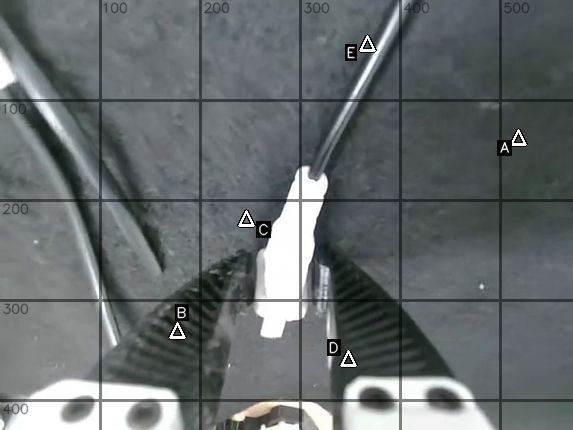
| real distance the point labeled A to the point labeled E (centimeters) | 4 |
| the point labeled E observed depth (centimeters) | 8 |
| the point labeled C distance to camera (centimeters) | 11 |
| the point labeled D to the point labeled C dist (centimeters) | 5 |
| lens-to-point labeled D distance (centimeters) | 9 |
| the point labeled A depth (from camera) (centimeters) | 9 |
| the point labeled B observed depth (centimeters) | 9 |
